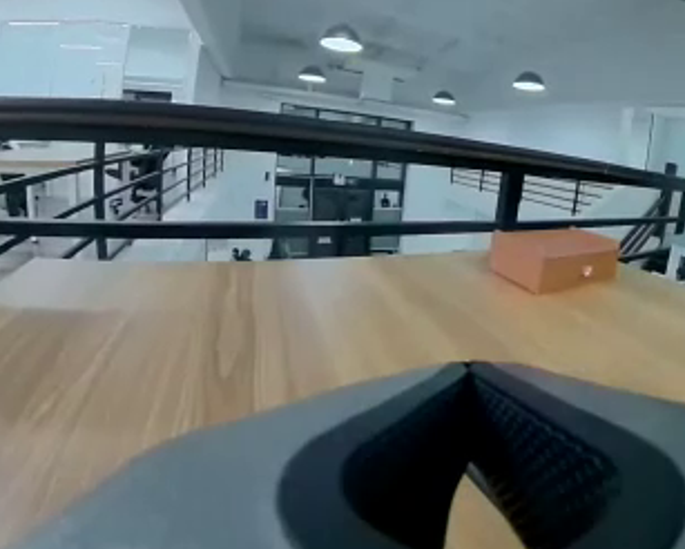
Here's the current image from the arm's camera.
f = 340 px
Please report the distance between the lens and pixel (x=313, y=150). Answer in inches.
Somewhere near 27.3 inches.

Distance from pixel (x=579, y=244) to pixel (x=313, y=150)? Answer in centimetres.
About 58.0 centimetres.

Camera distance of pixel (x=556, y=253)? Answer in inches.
19.6 inches from the camera.

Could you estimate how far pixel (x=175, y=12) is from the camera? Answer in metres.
3.560 metres, roughly.

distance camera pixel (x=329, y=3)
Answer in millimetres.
Roughly 3869 millimetres.

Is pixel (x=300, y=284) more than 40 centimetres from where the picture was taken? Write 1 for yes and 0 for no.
1

